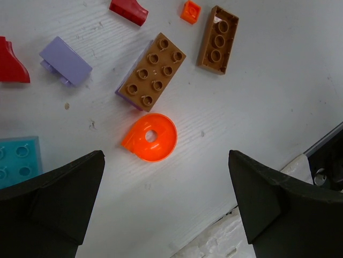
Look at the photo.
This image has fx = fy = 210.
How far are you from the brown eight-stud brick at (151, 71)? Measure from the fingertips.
It's 77 mm.

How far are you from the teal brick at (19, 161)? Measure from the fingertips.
It's 114 mm.

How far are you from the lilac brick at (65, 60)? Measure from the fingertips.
It's 101 mm.

